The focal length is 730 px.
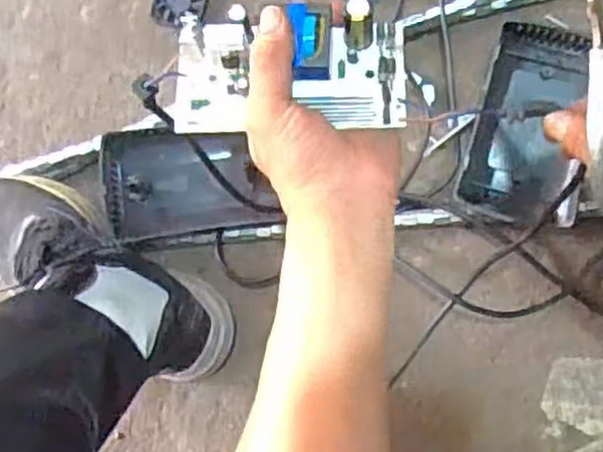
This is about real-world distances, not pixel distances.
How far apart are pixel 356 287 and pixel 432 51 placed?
14.15 inches

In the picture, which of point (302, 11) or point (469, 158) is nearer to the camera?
point (302, 11)

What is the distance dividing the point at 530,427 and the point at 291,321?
33.6cm

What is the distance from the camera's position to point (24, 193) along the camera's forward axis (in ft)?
2.12

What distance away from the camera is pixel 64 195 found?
661 millimetres

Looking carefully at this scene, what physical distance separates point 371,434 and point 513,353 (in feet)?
0.97

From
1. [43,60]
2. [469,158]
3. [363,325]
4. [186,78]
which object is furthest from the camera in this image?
[43,60]

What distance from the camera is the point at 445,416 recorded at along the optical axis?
0.64 metres

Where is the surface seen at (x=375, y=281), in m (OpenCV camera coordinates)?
(0.040, 0.029, 0.389)

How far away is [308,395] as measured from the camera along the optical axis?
0.37m

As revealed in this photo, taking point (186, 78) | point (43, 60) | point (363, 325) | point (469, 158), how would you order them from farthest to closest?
point (43, 60), point (469, 158), point (186, 78), point (363, 325)

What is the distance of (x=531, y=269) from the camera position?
25.08 inches

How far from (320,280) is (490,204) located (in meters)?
0.29

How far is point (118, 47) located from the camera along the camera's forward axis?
0.71 m

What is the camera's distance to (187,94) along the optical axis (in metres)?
0.44

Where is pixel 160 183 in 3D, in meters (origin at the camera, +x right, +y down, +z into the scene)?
(-0.131, -0.039, 0.679)

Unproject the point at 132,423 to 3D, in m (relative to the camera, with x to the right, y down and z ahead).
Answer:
(-0.151, 0.178, 0.667)

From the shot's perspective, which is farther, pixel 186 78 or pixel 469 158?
pixel 469 158

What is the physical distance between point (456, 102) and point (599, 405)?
0.956 feet

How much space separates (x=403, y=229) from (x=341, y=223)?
0.922 ft

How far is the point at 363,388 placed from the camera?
1.235 ft

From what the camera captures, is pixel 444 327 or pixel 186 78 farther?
pixel 444 327

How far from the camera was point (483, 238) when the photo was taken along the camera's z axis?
2.124 ft
